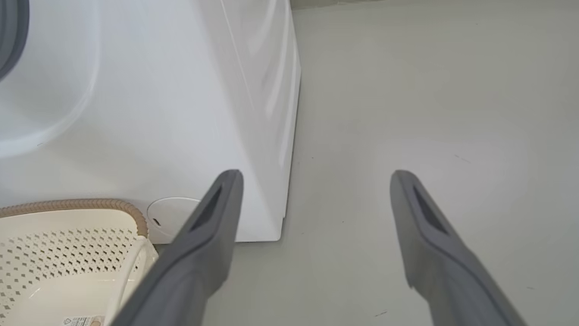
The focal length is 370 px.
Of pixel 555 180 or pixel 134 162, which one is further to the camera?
pixel 555 180

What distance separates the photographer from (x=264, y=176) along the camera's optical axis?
407 mm

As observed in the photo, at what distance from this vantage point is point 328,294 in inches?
17.59

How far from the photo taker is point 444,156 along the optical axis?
539mm

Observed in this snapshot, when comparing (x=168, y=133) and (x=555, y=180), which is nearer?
(x=168, y=133)

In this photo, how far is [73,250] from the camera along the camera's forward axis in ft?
1.60

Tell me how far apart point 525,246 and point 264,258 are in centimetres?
31.4

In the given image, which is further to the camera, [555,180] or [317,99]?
[317,99]

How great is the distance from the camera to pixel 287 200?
507mm

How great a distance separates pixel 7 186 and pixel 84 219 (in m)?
0.09

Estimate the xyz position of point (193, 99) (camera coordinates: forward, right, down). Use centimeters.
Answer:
(30.6, -8.0, -5.3)

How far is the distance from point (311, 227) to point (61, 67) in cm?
34.0

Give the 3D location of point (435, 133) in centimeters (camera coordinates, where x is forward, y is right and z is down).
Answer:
(57.1, 22.6, -4.7)

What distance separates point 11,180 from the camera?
0.42 m

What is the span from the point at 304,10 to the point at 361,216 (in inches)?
23.44

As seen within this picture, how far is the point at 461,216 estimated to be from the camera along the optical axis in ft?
1.56

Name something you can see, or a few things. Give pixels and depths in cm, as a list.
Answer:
- washing machine (161, 38): 26.4 cm

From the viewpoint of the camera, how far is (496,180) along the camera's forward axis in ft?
1.63
